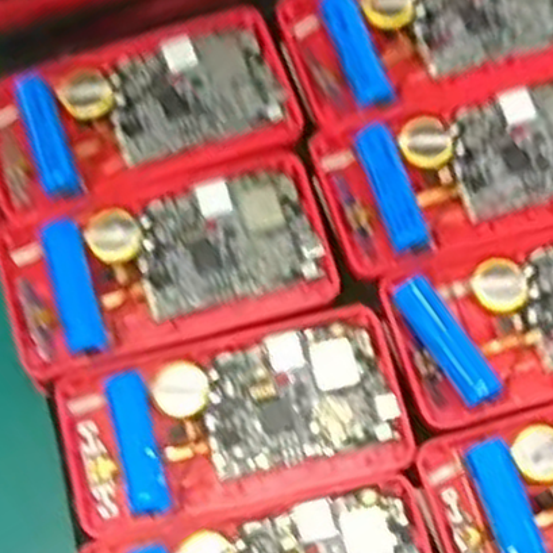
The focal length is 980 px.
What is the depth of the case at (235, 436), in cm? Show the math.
Edges: (63, 457), (398, 381)
Real span: about 12.5 cm
Apparent span = sqrt((398 - 63)^2 + (457 - 381)^2) = 344 px
Distance = focal length * real span / apparent span = 980 * 12.5 / 344 = 35.6 cm
